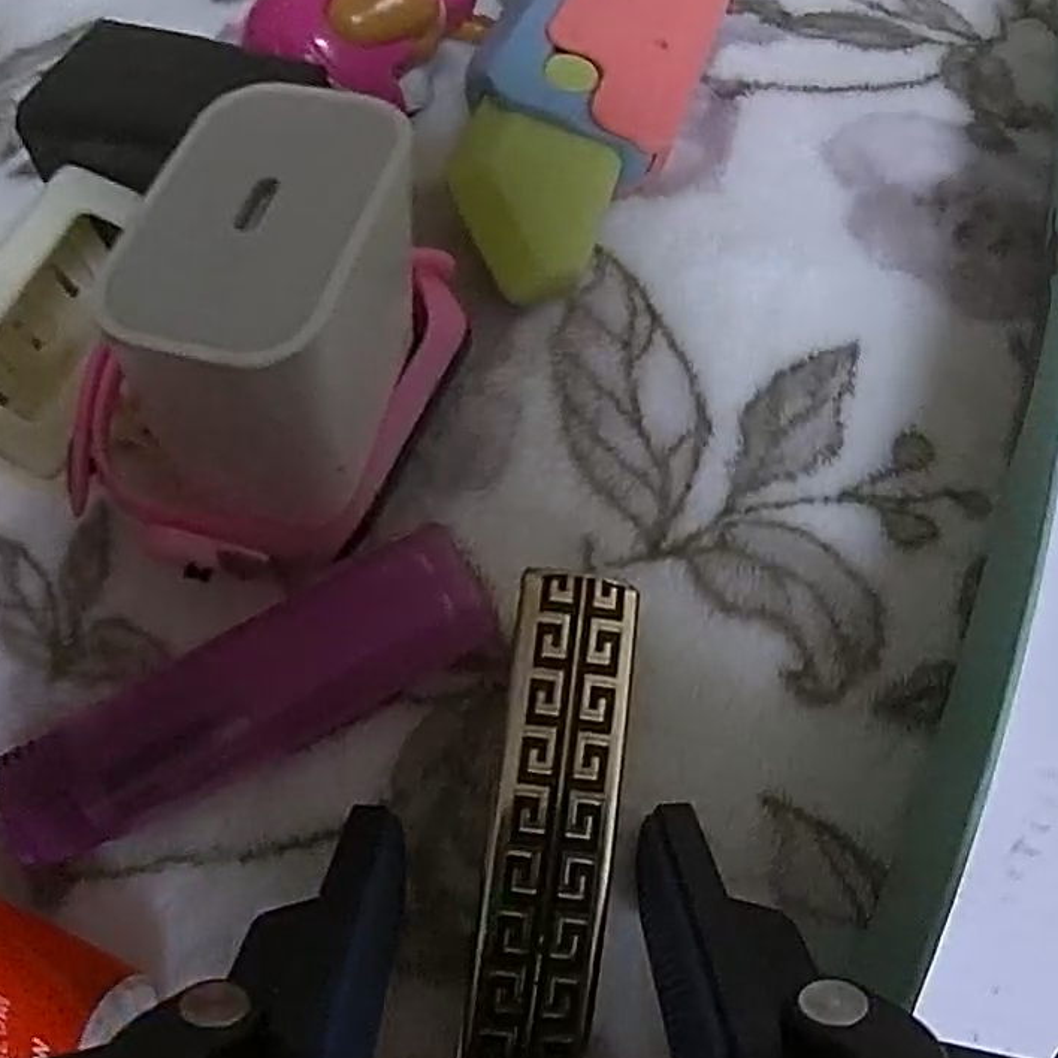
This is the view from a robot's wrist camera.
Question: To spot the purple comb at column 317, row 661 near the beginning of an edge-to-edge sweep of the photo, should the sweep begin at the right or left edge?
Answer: left

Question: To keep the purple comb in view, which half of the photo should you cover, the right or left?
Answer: right

